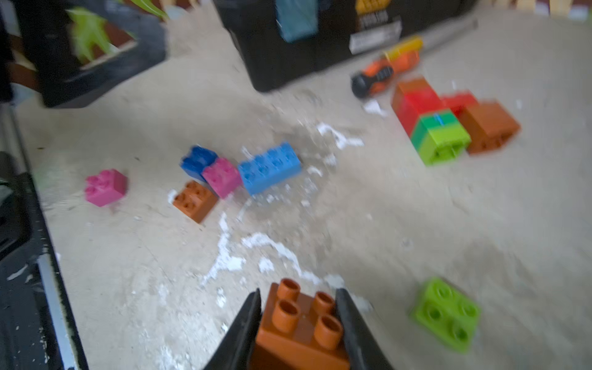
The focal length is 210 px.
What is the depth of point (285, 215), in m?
0.218
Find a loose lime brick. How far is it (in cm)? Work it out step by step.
Pixel: (446, 314)
Endpoints: (433, 333), (463, 293)
Span in pixels = √((463 − 433)² + (333 − 293)²) = 50 px
True span ≈ 3.4 cm
Depth = focal length × true span ÷ span in pixels = 210 × 3.4 ÷ 50 = 14.3 cm
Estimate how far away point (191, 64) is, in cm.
39.9
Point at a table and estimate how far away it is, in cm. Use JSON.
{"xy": [384, 224], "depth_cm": 19.8}
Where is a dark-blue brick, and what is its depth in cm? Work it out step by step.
Pixel: (197, 161)
Endpoints: (191, 176), (205, 148)
Span in pixels = √((205 − 191)² + (176 − 148)²) = 31 px
True span ≈ 3.6 cm
Depth = focal length × true span ÷ span in pixels = 210 × 3.6 ÷ 31 = 24.4 cm
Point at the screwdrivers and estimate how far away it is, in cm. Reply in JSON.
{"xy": [384, 69], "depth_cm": 26.4}
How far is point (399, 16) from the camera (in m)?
0.303
